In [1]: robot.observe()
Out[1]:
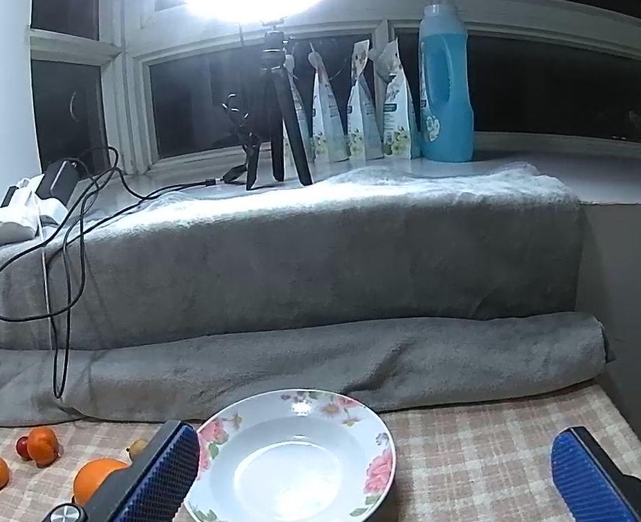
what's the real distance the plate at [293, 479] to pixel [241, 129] Roughly 40.4 cm
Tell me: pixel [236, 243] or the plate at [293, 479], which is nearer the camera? The plate at [293, 479]
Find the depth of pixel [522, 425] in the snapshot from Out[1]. Roughly 34.8 cm
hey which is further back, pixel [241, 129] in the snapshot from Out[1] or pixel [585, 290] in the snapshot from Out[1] Pixel [241, 129] in the snapshot from Out[1]
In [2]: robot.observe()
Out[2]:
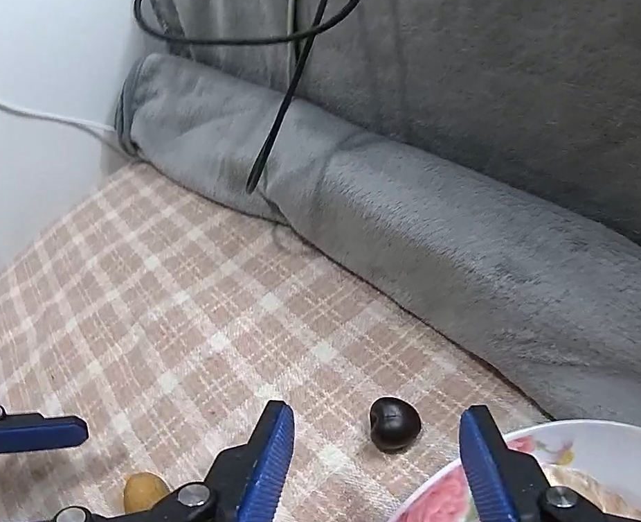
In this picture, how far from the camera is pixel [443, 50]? Roughly 17.8 cm
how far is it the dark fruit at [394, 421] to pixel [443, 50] Roughly 17.3 cm
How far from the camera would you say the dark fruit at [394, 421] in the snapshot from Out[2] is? Roughly 17.7 cm
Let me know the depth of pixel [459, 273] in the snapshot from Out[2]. Roughly 18.6 cm
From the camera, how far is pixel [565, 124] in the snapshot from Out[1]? Roughly 107.2 cm
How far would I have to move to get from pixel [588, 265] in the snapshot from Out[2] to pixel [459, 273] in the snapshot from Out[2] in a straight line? Roughly 5.9 cm
